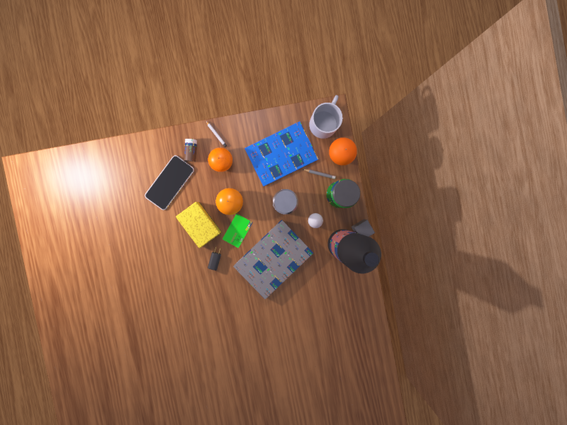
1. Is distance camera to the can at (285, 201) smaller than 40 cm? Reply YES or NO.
NO
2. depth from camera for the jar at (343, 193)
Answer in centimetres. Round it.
95 cm.
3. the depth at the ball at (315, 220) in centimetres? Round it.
The depth is 101 cm.
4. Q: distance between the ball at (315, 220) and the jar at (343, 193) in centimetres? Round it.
Around 12 cm, point to point.
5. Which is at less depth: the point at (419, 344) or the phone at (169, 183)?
Closer: the phone at (169, 183)
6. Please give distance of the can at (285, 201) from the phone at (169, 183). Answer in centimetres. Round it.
Somewhere around 35 cm.
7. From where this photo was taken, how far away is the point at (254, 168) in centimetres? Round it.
104 cm, roughly.
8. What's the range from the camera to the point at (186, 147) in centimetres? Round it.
It's 101 cm away.
